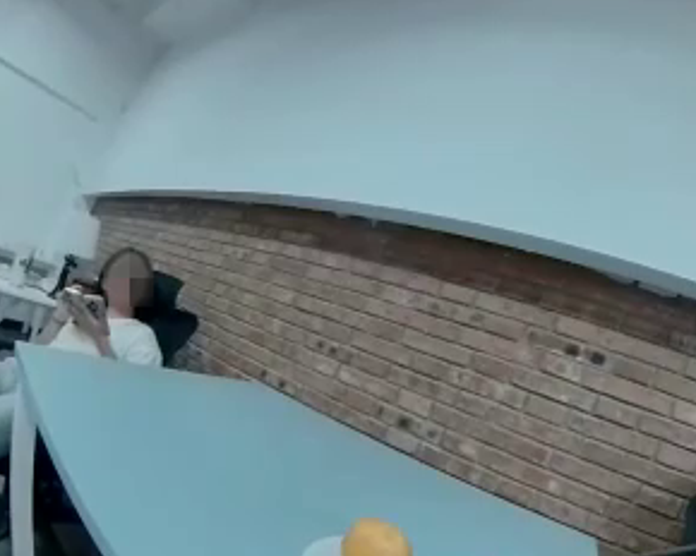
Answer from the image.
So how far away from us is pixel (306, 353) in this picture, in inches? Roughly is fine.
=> That's 51 in.
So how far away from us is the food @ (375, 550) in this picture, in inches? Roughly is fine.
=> That's 12 in.
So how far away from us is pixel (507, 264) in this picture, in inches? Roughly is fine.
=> That's 39 in.
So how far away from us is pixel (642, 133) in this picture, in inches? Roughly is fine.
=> That's 31 in.
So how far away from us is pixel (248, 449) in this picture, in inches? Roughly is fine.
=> That's 26 in.
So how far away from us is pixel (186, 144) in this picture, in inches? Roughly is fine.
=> That's 88 in.
